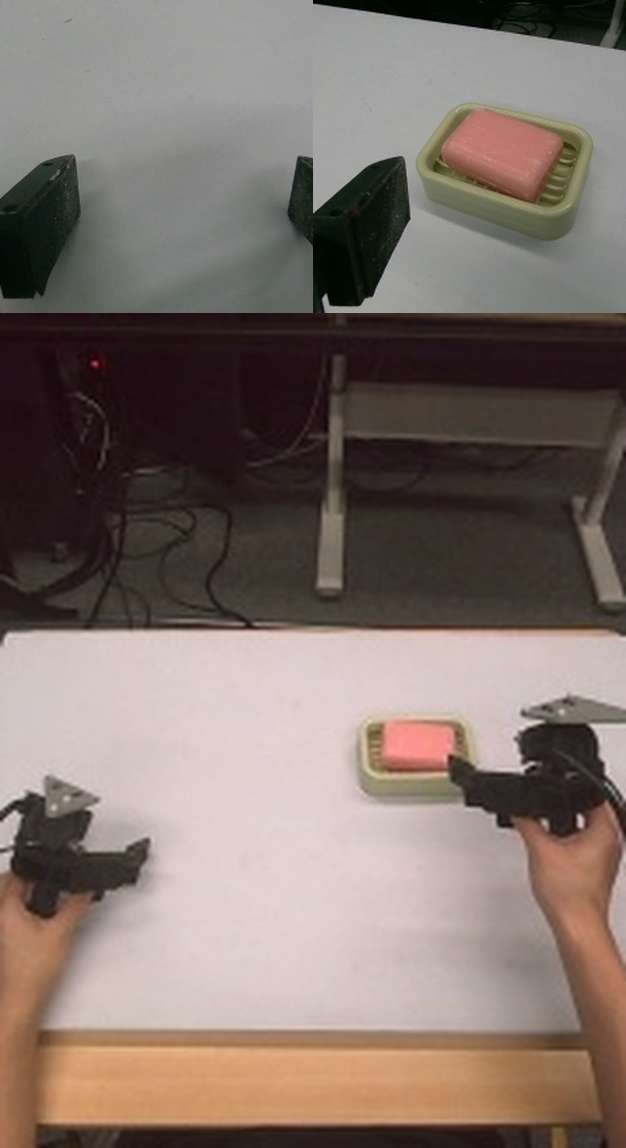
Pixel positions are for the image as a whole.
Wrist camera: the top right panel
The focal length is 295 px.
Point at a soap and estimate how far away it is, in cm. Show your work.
Pixel: (503, 153)
Opposite edges: (455, 128), (549, 172)
Apparent size = sqrt((549 - 455)^2 + (172 - 128)^2) = 104 px
Physical size ≈ 7.6 cm
Distance from the camera = focal length * physical size / apparent size = 295 * 7.6 / 104 = 21.6 cm
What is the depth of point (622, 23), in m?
1.513
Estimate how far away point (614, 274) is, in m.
0.191
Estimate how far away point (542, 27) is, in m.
1.661
